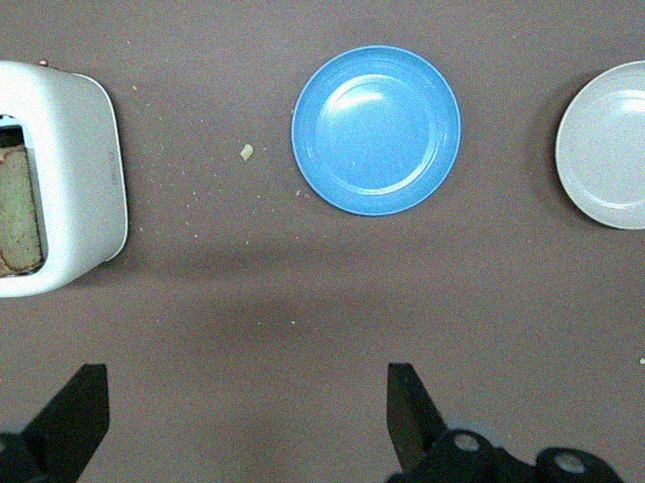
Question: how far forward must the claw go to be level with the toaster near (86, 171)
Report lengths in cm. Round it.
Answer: 32 cm

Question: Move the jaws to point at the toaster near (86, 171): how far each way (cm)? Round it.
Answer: left by 19 cm, up by 6 cm

